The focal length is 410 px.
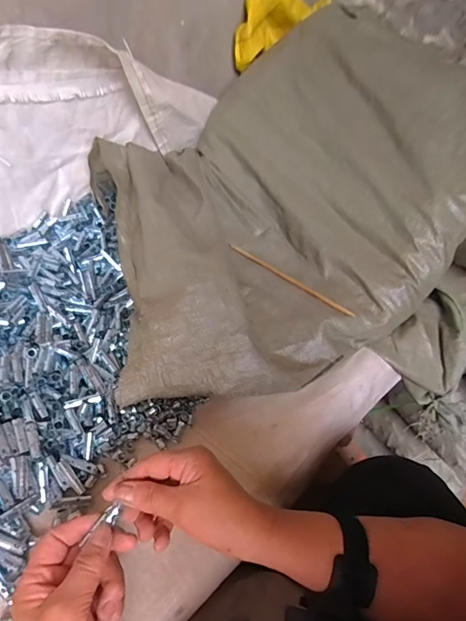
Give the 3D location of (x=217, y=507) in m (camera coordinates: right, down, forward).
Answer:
(-0.012, 0.154, 0.310)

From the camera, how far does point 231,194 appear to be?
689 mm

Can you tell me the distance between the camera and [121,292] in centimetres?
62.6

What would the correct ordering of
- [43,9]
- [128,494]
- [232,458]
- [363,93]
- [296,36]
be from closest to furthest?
[128,494], [232,458], [43,9], [363,93], [296,36]

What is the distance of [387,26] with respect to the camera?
2.282ft

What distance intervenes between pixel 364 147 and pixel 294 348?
32.4 centimetres

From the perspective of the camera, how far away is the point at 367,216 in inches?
24.23

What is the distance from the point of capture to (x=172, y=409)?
0.495 m

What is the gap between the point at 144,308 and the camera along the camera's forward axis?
501 mm

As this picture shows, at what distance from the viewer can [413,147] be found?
1.964 ft

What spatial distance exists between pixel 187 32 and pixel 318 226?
38.1 centimetres

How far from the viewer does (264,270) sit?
0.619m

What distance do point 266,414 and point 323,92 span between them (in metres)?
0.509

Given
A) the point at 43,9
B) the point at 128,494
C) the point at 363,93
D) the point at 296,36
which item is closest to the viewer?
the point at 128,494

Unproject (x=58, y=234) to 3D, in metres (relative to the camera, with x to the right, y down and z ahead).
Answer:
(-0.271, -0.116, 0.636)

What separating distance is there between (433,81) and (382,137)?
0.100 meters

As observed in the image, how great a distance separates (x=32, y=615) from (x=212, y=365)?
0.930 feet

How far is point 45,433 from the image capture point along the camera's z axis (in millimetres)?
440

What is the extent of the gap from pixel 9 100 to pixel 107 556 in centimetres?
54.0

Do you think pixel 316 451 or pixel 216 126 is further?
pixel 216 126

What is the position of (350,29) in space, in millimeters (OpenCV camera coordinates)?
(191, -456, 704)

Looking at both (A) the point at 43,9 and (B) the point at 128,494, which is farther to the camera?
(A) the point at 43,9
